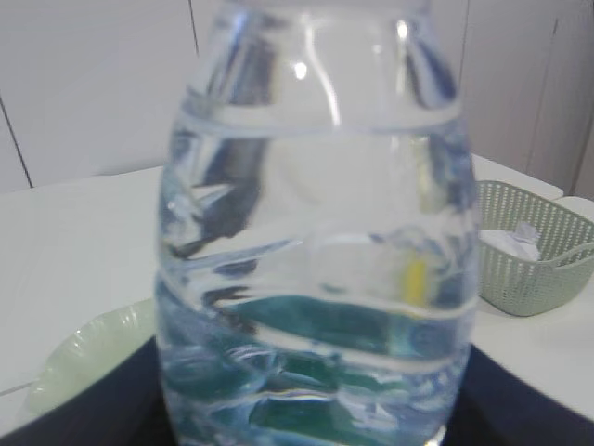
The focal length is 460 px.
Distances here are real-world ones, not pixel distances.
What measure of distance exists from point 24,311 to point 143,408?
662mm

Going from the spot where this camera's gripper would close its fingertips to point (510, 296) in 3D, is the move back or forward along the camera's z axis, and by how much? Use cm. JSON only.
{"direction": "forward", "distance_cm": 43.4}

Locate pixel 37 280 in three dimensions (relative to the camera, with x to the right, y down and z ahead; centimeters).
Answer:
(-38.8, 10.8, 68.9)

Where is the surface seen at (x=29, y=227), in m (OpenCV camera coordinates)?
(-0.486, 0.036, 0.836)

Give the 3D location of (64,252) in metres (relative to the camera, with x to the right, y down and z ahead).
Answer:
(-0.381, 0.073, 0.754)

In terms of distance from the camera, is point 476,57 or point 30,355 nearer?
point 30,355

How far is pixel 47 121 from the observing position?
0.930m

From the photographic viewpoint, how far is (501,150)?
64.24 inches

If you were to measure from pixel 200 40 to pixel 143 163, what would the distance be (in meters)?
0.304

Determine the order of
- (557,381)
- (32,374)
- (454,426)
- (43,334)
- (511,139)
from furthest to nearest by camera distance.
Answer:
(511,139) → (43,334) → (32,374) → (557,381) → (454,426)

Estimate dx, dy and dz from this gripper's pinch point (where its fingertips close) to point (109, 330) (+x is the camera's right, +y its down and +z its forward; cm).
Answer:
(-21.3, 10.6, 39.6)

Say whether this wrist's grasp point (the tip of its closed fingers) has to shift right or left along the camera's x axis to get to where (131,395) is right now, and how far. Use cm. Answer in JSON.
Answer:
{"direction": "left", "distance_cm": 2.9}

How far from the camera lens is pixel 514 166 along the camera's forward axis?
5.590 feet

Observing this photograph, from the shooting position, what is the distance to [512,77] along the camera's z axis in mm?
1480

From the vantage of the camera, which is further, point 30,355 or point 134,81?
point 134,81

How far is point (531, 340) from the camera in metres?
0.532

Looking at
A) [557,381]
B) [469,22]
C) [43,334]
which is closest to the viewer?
[557,381]

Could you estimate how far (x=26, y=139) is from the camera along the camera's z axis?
0.930 m

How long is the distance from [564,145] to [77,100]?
1.692 meters

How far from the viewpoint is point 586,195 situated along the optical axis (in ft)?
6.007

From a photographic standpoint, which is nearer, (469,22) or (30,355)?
(30,355)

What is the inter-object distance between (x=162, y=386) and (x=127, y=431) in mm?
15

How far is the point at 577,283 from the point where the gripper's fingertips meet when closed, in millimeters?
555

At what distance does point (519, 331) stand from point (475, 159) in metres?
0.545

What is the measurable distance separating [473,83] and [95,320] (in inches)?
50.97

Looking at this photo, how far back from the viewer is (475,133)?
1530 millimetres

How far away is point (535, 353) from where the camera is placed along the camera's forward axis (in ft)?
1.688
